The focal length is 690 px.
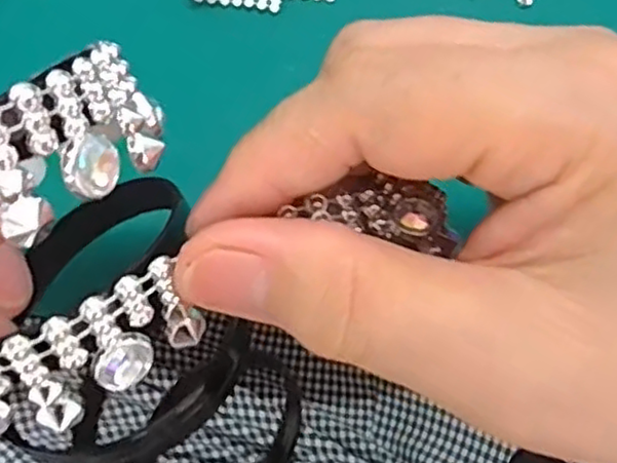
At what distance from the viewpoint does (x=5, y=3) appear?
321 mm

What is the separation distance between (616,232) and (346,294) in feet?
0.138

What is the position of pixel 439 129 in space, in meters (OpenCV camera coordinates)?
(0.020, -0.015, 0.099)

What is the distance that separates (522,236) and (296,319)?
0.039m

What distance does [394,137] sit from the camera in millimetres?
102

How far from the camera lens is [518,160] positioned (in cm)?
9.9

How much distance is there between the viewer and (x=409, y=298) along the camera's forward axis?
4.29 inches

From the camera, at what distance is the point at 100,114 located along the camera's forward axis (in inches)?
4.24

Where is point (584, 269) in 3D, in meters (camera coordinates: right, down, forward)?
(0.042, 0.006, 0.101)

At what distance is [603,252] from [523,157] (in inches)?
0.72

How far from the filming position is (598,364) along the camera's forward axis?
10.2 centimetres

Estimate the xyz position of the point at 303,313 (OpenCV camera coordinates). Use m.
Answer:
(0.000, 0.013, 0.112)

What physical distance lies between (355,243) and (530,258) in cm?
2.8

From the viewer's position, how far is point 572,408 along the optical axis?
105 mm

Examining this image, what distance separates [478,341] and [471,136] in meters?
0.032

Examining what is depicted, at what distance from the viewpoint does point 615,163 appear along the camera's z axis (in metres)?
0.095

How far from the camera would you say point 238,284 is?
114mm

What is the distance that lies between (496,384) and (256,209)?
0.047m
